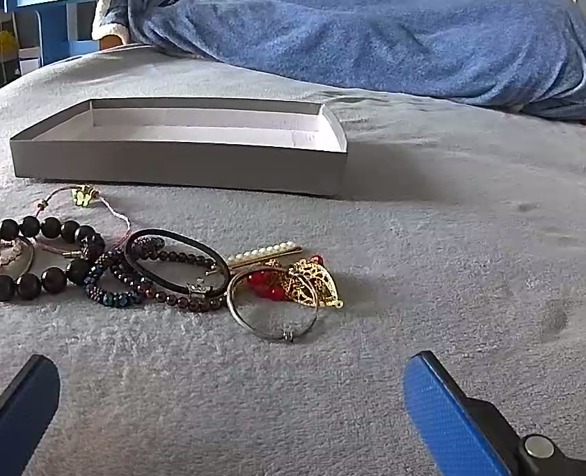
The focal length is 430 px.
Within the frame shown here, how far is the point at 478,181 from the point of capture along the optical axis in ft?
1.369

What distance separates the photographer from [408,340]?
20.0 centimetres

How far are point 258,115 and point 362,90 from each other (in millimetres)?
494

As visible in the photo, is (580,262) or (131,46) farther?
(131,46)

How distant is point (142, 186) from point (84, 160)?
0.054m

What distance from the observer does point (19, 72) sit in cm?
173.7

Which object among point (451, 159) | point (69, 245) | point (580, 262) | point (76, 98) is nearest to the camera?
point (69, 245)

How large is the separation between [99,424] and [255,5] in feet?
3.731

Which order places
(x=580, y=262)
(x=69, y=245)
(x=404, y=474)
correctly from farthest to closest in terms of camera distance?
(x=580, y=262) → (x=69, y=245) → (x=404, y=474)

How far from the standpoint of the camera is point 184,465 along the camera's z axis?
12.9 cm

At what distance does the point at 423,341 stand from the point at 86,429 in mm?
156

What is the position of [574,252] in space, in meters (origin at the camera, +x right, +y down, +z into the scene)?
(0.235, 0.011, 0.299)

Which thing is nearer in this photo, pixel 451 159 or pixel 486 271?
pixel 486 271

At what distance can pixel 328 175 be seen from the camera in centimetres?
33.0

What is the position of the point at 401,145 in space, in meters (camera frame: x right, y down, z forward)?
(0.137, -0.113, 0.511)

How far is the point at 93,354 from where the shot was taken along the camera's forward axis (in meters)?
0.167

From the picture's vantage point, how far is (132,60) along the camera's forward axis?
89.5 centimetres

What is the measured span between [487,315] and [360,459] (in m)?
0.124

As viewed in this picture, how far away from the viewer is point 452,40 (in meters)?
0.921

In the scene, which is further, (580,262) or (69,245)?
(580,262)

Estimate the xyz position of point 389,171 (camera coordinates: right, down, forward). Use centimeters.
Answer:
(9.6, -6.5, 41.2)

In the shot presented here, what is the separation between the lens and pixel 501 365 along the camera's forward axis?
0.615 feet

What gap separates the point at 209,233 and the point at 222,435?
0.153m
